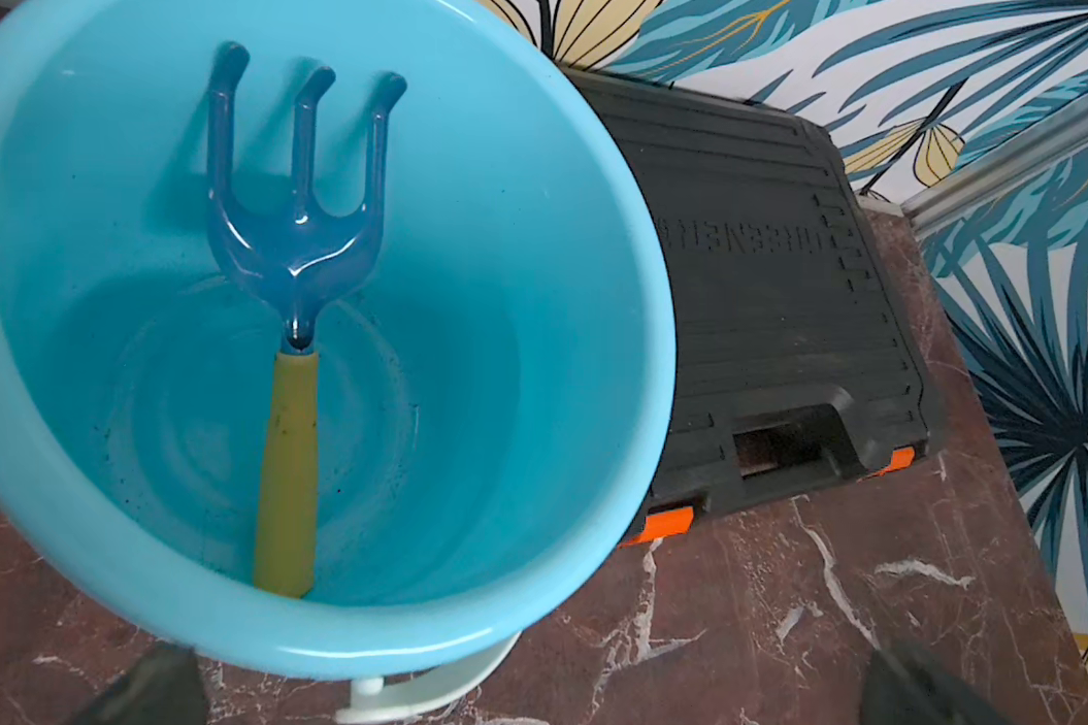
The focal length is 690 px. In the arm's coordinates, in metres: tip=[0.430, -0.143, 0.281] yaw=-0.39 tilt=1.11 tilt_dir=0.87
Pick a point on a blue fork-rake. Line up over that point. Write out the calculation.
Blue fork-rake: at (298, 217)
Where the gripper would land: (341, 693)
Gap right in the image ≈ -0.017 m
Gap up in the image ≈ 0.157 m
Image right, in the arm's axes = (cos(yaw), sin(yaw)) = (cos(-0.39), sin(-0.39)) = (0.925, -0.380)
Image up, in the arm's axes = (-sin(yaw), cos(yaw)) = (0.380, 0.925)
Move = gap right × image right + gap up × image up = -0.017 × (0.925, -0.380) + 0.157 × (0.380, 0.925) = (0.044, 0.152) m
New position = tip + move = (0.430, -0.143) + (0.044, 0.152) = (0.474, 0.009) m
Length of the move = √(0.044² + 0.152²) = 0.158 m
Lined up to begin with (within 0.02 m)? 0.158 ≥ 0.02, so no
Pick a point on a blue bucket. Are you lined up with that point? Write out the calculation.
Blue bucket: at (509, 259)
Where the gripper would land: (341, 693)
Gap right in the image ≈ 0.073 m
Gap up in the image ≈ 0.163 m
Image right, in the arm's axes = (cos(yaw), sin(yaw)) = (cos(-0.39), sin(-0.39)) = (0.925, -0.380)
Image up, in the arm's axes = (-sin(yaw), cos(yaw)) = (0.380, 0.925)
Move = gap right × image right + gap up × image up = 0.073 × (0.925, -0.380) + 0.163 × (0.380, 0.925) = (0.129, 0.123) m
New position = tip + move = (0.430, -0.143) + (0.129, 0.123) = (0.559, -0.020) m
Length of the move = √(0.129² + 0.123²) = 0.178 m
Lined up (within 0.02 m)? 0.178 ≥ 0.02, so no
